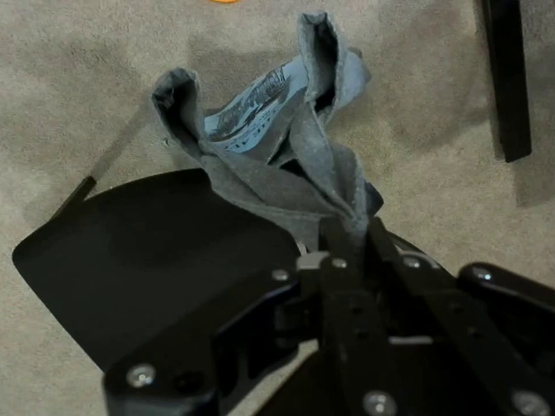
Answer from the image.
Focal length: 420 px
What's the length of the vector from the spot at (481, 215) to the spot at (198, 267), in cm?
101.7 cm.
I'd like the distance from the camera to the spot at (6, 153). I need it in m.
1.092 m.
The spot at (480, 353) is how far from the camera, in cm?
8.2 cm.
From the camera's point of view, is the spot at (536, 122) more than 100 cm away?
Yes.
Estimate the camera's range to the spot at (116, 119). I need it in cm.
110.0 cm.
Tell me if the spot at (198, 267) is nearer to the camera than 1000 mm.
Yes.
